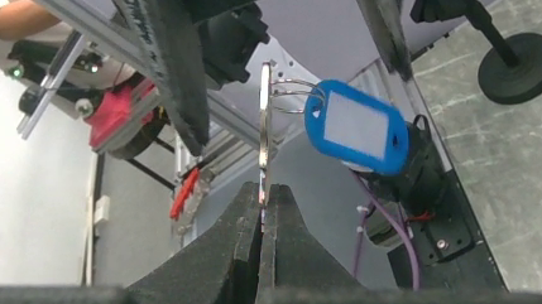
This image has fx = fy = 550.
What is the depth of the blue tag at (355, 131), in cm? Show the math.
Physical span ≈ 7.6 cm
Edges: (345, 160), (368, 96)
Apparent span = √((368 - 345)² + (160 - 96)²) = 68 px
Distance = focal length · physical span / apparent span = 550 · 7.6 / 68 = 61.5 cm
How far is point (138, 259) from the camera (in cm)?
249.5
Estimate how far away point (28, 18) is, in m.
1.289
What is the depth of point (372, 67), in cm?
96.5
